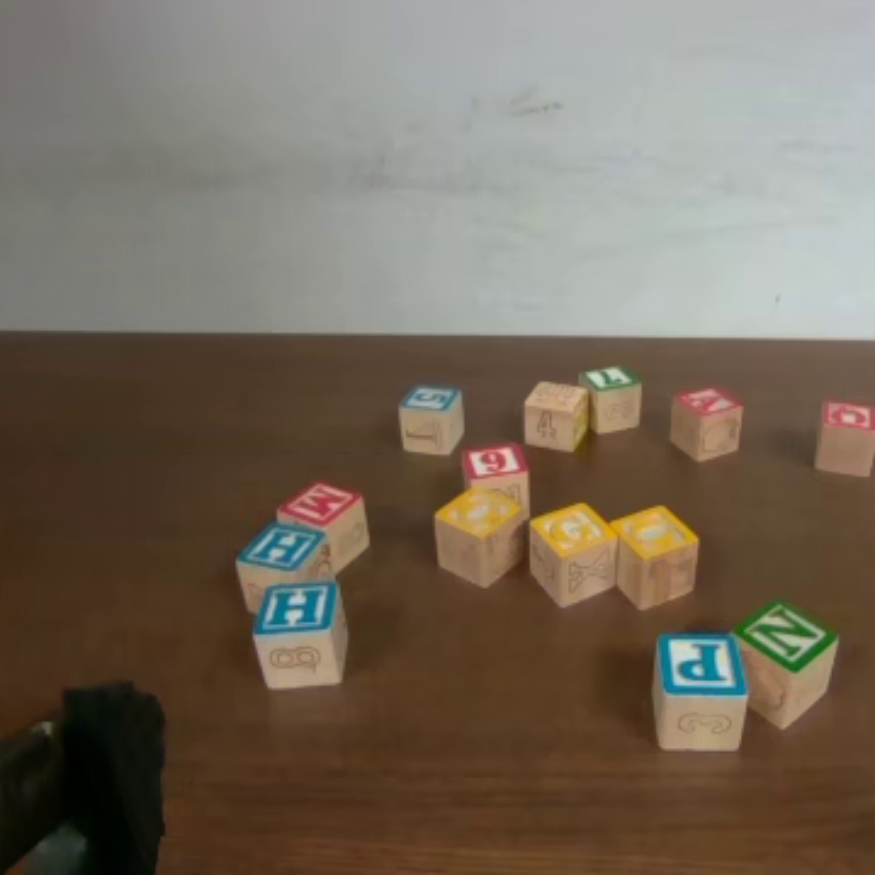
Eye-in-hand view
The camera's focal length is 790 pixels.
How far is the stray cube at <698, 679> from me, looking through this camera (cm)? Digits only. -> 28.2
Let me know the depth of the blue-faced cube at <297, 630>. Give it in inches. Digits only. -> 11.9
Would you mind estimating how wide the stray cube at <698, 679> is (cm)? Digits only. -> 3.2
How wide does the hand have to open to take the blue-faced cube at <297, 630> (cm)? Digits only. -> 3.4
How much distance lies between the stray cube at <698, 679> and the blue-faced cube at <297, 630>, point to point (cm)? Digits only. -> 15.2
